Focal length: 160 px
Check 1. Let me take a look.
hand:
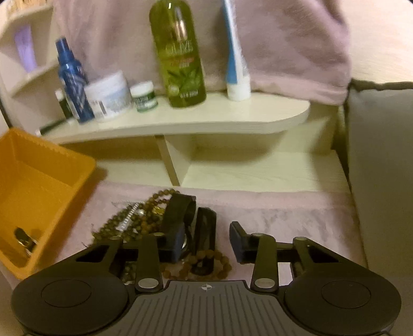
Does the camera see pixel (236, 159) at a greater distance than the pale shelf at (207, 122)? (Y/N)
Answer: Y
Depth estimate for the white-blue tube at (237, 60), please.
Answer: It's about 14.9 centimetres away.
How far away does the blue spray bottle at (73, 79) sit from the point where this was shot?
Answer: The camera is 18.6 centimetres from the blue spray bottle at (73, 79).
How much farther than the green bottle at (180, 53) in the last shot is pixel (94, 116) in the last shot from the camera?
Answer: I'd say 7.8 centimetres.
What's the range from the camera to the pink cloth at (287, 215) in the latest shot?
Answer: Estimated at 17.5 centimetres.
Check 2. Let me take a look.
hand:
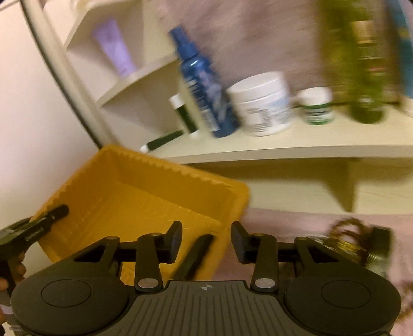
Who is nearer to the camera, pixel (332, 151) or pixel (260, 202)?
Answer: Pixel (332, 151) is in front.
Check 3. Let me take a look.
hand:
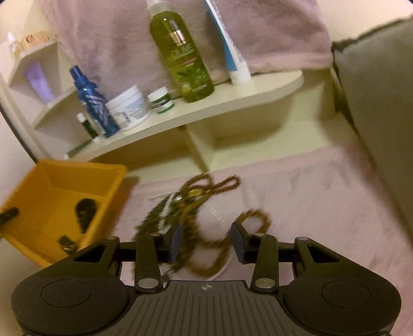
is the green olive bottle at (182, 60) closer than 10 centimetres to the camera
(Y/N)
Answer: N
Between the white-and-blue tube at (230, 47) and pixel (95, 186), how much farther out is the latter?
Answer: Close to 11.8 centimetres.
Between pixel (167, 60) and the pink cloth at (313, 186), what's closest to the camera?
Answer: It looks like the pink cloth at (313, 186) is nearer.
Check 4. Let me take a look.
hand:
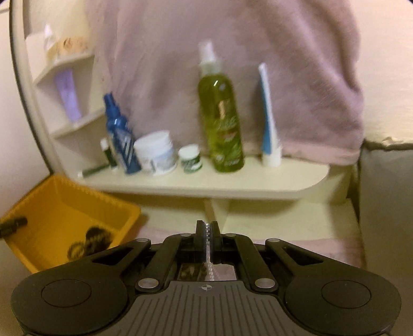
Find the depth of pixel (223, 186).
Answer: 22.3 centimetres, roughly.
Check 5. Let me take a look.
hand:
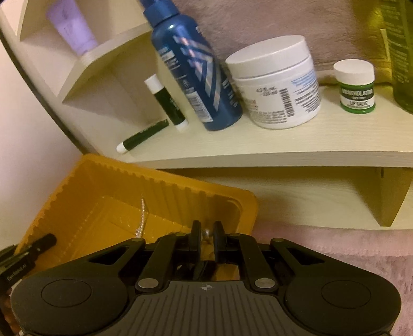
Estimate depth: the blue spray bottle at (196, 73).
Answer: It's roughly 10.9 centimetres from the lens.
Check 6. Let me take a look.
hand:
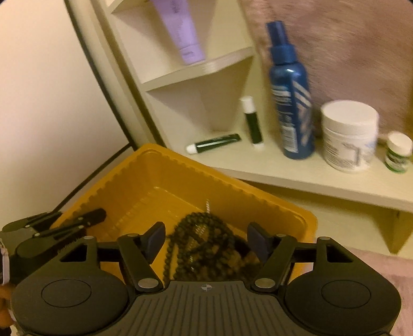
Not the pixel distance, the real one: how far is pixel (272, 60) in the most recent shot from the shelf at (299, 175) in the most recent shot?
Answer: Just about 10.6 centimetres.
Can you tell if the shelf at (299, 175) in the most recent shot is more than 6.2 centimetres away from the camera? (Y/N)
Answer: Y
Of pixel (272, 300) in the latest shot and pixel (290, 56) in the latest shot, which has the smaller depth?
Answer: Pixel (272, 300) in the latest shot is closer.
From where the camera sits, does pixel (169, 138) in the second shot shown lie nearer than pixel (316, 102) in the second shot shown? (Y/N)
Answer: N
